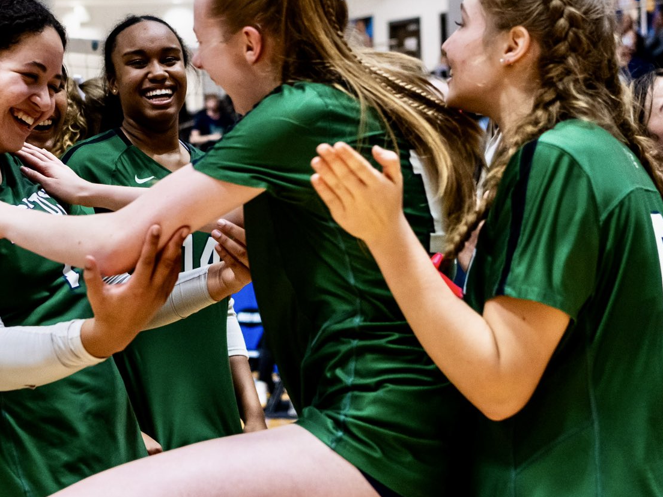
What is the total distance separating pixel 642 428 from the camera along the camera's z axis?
157 centimetres

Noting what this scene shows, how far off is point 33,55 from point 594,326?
1.11 metres

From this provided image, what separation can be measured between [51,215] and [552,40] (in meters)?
0.83

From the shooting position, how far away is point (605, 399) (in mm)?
1554

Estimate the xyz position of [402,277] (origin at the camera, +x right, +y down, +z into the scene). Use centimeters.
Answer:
(10, 4, 150)

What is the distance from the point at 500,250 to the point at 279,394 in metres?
6.63

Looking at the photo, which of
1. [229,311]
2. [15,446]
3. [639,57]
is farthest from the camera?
[639,57]

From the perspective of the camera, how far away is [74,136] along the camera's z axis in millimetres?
3419

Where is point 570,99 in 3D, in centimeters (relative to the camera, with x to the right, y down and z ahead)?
(36, -22, 168)

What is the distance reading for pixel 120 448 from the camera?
2034 millimetres

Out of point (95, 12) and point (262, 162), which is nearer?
point (262, 162)

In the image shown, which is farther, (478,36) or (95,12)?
(95,12)

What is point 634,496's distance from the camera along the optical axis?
5.06 ft

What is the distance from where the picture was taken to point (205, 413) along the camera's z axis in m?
2.69

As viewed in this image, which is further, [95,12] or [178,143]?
[95,12]

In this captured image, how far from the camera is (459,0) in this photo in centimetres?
1763

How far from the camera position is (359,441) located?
1.58 m

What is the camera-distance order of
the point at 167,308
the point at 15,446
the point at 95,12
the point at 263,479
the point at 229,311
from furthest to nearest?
the point at 95,12, the point at 229,311, the point at 167,308, the point at 15,446, the point at 263,479

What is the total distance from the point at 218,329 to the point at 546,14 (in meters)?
1.38

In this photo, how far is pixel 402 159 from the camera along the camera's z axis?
172cm

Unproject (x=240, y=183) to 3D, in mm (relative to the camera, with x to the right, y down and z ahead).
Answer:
(-134, -96, 1633)

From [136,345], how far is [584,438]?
4.57 ft
